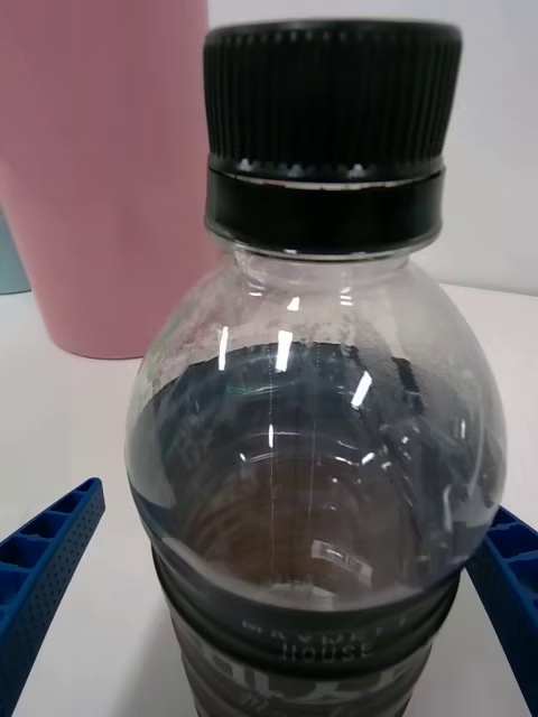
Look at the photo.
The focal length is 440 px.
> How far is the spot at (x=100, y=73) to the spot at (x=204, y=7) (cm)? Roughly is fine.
About 9 centimetres, straight-line.
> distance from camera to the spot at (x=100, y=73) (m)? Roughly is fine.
0.22 metres or so.
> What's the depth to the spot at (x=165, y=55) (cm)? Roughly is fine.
The depth is 24 centimetres.
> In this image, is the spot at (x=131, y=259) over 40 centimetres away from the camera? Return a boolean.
false
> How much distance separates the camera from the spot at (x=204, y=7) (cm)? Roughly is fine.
Roughly 26 centimetres.
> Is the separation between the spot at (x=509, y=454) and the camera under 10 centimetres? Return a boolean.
false
